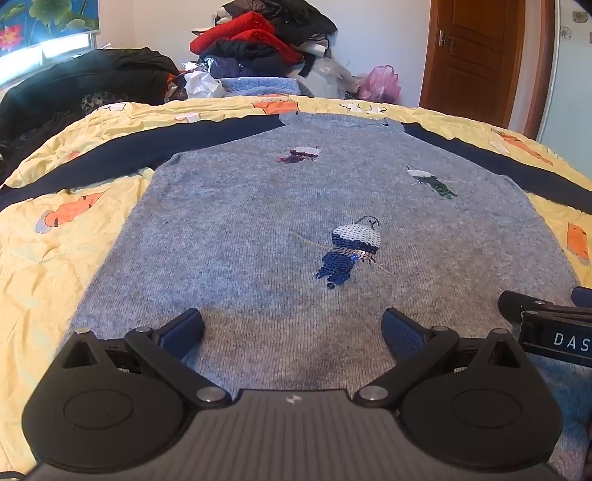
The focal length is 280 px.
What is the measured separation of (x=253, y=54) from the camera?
127.6 cm

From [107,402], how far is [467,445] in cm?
7.6

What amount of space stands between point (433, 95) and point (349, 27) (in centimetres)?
86.9

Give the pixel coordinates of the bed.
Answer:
[44, 266]

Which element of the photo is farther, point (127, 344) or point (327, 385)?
point (327, 385)

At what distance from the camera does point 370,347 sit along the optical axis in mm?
128

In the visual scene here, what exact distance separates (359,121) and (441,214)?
0.881 ft

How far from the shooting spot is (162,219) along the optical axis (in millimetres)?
202

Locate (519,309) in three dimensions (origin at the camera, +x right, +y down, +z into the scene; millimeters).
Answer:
(137, 38, 122)

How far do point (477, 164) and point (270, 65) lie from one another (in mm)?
1411

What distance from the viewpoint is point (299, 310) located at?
0.477 ft

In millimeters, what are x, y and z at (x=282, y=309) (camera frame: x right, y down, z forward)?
(-5, 34, 146)

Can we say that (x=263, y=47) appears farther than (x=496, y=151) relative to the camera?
Yes

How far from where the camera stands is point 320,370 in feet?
0.392

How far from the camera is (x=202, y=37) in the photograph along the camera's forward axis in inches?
52.63

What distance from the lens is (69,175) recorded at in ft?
0.917

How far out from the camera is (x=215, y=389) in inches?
2.38

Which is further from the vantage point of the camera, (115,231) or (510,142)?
(510,142)
